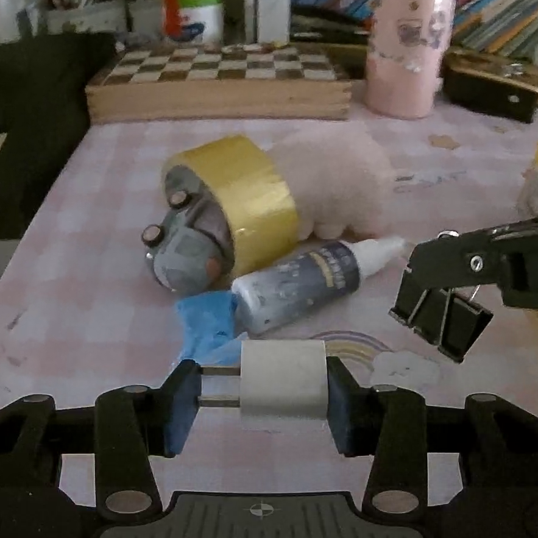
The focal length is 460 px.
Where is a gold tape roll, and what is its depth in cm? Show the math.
Position in the image: (239, 175)
Endpoints: (199, 146), (280, 257)
Apparent span = √((280 - 199)² + (257 - 146)²) = 137 px
True span ≈ 7.9 cm
Depth = focal length × true span / apparent span = 460 × 7.9 / 137 = 26.5 cm
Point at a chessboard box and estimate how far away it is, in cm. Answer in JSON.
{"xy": [233, 81], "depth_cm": 44.5}
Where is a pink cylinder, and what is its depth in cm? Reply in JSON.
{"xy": [415, 10], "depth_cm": 40.7}
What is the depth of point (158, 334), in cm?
25.7
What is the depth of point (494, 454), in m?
0.068
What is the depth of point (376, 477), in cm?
6.7
